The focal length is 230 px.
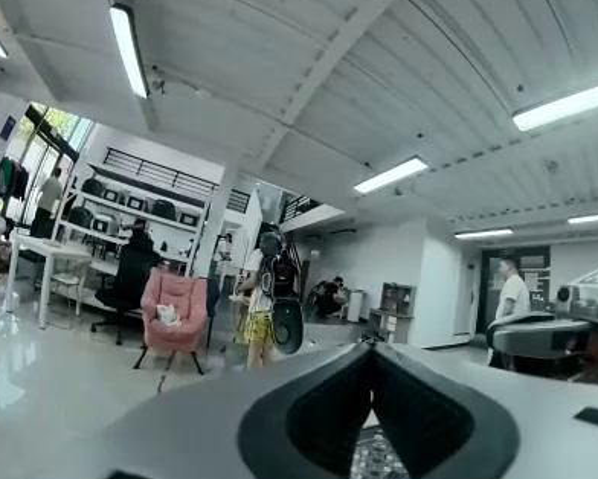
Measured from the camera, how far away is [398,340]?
393.7 cm

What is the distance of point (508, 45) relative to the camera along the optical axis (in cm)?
85.2

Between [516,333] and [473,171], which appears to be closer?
[516,333]

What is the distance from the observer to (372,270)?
16.822 feet

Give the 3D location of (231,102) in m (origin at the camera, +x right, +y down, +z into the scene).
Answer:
(-0.798, -1.444, 2.349)

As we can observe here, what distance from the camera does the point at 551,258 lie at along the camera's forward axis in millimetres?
3036

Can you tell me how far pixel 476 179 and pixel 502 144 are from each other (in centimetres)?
86.1

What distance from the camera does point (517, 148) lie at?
1.619 meters

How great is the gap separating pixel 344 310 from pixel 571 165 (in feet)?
16.714

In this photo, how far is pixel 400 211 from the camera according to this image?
4351 millimetres

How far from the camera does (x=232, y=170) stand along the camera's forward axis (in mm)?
3937

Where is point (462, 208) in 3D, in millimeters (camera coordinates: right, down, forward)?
(2973, -589, 3485)

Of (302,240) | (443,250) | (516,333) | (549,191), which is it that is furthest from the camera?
(302,240)

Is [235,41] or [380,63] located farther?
[235,41]

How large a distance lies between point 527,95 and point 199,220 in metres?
4.062

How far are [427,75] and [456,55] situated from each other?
30.6cm

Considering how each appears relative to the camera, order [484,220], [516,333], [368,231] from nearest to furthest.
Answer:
[516,333] → [484,220] → [368,231]

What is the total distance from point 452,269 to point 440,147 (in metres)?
3.297

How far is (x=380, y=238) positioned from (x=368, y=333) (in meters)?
2.174

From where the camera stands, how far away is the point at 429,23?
3.410 feet

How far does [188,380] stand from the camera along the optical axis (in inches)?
77.96

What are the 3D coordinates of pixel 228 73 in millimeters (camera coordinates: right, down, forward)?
(-835, -1691, 2172)

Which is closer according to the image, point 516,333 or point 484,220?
point 516,333
